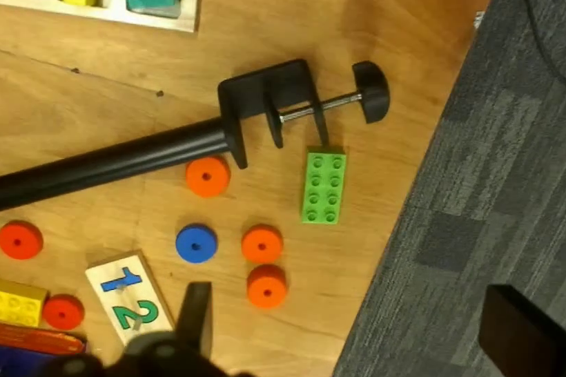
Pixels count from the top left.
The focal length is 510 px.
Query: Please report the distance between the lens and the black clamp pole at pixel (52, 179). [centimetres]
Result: 39.7 cm
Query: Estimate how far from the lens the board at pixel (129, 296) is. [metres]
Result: 0.486 m
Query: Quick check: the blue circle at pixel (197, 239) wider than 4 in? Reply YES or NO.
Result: NO
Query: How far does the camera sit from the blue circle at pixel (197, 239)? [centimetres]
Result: 45.5 cm
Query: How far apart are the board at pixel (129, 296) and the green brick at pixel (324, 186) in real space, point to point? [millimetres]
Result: 214 mm
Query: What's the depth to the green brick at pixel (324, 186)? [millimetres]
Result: 421 mm
